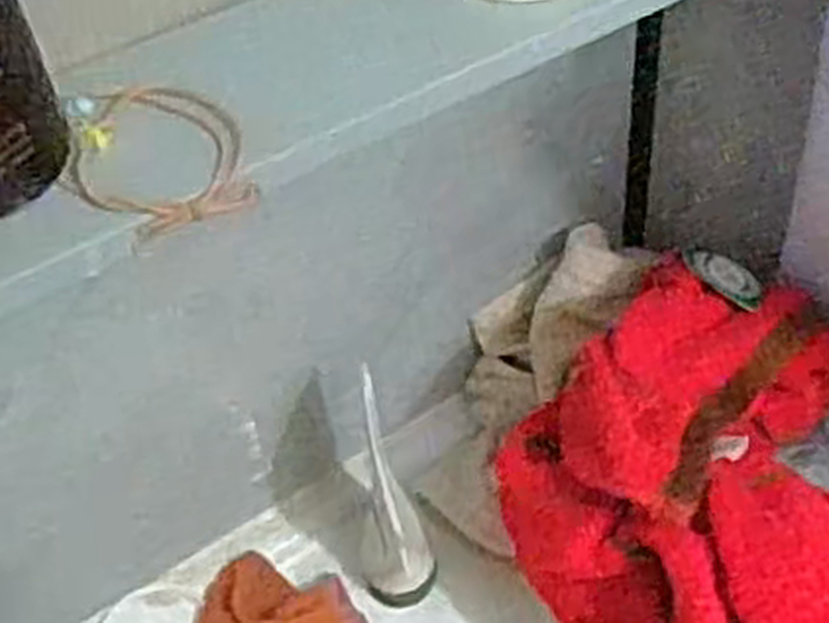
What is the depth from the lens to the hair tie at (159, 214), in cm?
36.8
